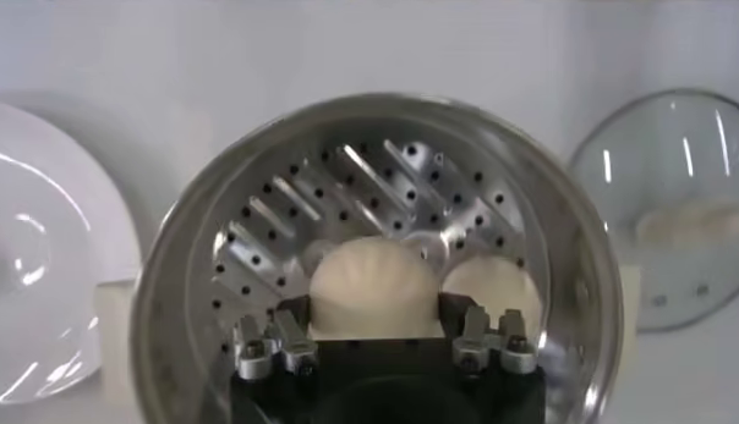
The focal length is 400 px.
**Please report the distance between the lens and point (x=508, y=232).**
Approximately 31.2 cm.

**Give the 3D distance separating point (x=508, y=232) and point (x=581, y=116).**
I'd say 23.7 cm.

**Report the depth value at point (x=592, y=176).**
Its depth is about 47.3 cm.

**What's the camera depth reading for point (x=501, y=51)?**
Somewhere near 44.0 cm.

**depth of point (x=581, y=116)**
Close to 46.2 cm.

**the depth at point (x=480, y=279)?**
Point (x=480, y=279) sits about 29.6 cm away.

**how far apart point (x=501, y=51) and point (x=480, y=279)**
About 27.3 cm apart.

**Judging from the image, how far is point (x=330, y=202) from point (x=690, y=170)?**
Estimated: 45.7 cm.

